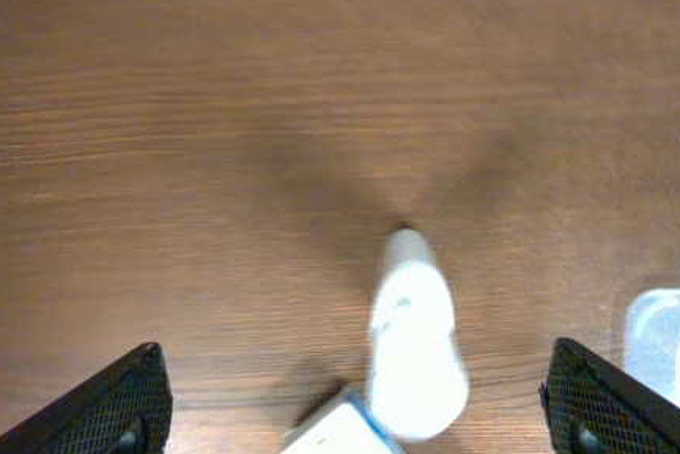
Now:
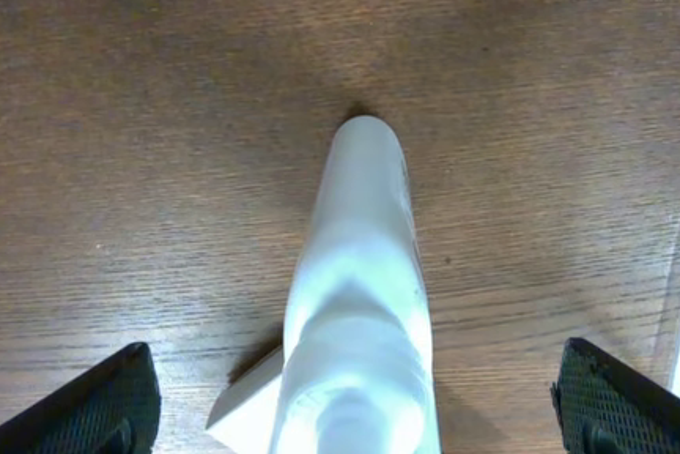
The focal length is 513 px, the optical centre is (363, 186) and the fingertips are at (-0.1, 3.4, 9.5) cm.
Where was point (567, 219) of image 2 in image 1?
[536, 306]
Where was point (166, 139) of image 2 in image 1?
[280, 238]
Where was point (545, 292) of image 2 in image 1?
[524, 360]
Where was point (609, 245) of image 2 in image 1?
[566, 325]
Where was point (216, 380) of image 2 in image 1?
[285, 424]
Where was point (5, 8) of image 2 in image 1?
[202, 157]
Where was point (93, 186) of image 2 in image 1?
[226, 268]
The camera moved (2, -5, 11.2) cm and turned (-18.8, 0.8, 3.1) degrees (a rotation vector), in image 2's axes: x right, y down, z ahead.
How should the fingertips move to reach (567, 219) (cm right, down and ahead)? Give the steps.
Same point in image 1: (536, 306)
Lens distortion: small
Without the rotation = (536, 306) rotated by (18.8, -0.8, -3.1) degrees = (526, 126)
Disparity in y = 126 − 219 = -93 px
Pixels from centre = 126 − 186 = -60 px
Depth = (focal length × move down − pixels from centre × move ahead) ÷ disparity = (513 × (-5) − (-60) × 11.2) ÷ (-93) = (-2565 − (-672)) ÷ (-93) = -1893 ÷ (-93) = 20.4 cm
Right of the camera = (x − centre x) × depth ÷ focal length = (567 − 363) × 20.4 ÷ 513 = 8.1 cm
Down from the camera = (y − centre y) × depth ÷ focal length = (219 − 186) × 20.4 ÷ 513 = 1.3 cm
From the fingertips = (right, down, depth) − fingertips = (8.1, 1.3, 20.4) − (-0.1, 3.4, 9.5) = (8.2, -2.1, 10.9) cm
Between the fingers? no
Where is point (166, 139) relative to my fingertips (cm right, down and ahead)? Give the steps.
Same point in image 1: (280, 238)
Lens distortion: small
Without the rotation = (280, 238) rotated by (18.8, -0.8, -3.1) degrees = (269, 72)
Disparity in x = 269 − 166 = 103 px
Pixels from centre = 269 − 363 = -94 px
Depth = (focal length × move right − pixels from centre × move ahead) ÷ disparity = (513 × 2 − (-94) × 11.2) ÷ 103 = (1026 − (-1052.8)) ÷ 103 = 2078.8 ÷ 103 = 20.2 cm
Right of the camera = (x − centre x) × depth ÷ focal length = (166 − 363) × 20.2 ÷ 513 = -7.8 cm
Down from the camera = (y − centre y) × depth ÷ focal length = (139 − 186) × 20.2 ÷ 513 = -1.9 cm
From the fingertips = (right, down, depth) − fingertips = (-7.8, -1.9, 20.2) − (-0.1, 3.4, 9.5) = (-7.7, -5.3, 10.7) cm
Between the fingers? no
